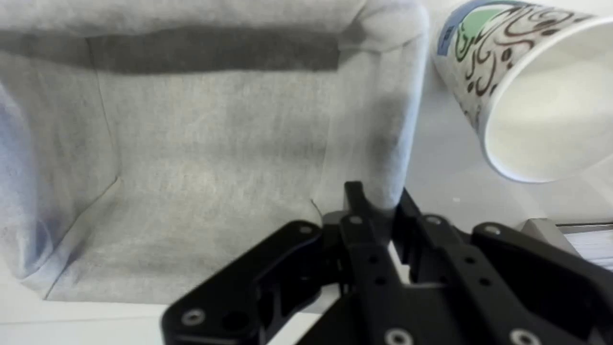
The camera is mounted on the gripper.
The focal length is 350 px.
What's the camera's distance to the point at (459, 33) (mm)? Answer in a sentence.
The camera is separated from the point at (459, 33) by 213 millimetres.

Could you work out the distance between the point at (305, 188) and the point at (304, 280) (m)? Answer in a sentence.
The segment joining the point at (305, 188) and the point at (304, 280) has a length of 0.109 metres.

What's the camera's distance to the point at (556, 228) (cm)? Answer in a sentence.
Along the camera's viewing axis, the point at (556, 228) is 36.9 centimetres out.

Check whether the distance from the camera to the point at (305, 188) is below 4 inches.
No.

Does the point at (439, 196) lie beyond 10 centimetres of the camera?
Yes.

